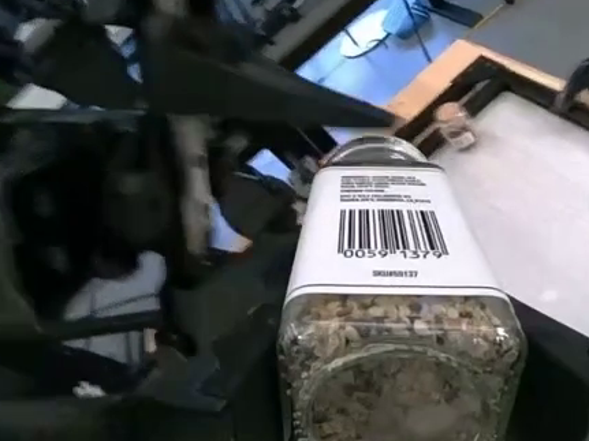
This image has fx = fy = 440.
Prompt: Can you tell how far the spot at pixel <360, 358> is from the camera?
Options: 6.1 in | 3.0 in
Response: 3.0 in

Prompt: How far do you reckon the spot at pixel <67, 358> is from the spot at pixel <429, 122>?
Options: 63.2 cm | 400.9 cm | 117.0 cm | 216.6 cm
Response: 63.2 cm

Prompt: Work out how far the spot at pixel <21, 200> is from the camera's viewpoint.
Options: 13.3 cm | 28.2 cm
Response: 13.3 cm

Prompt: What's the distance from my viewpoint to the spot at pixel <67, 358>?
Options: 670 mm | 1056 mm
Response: 670 mm

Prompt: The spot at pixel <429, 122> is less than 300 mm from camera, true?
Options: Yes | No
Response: No

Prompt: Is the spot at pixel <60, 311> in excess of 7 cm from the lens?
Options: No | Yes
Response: Yes

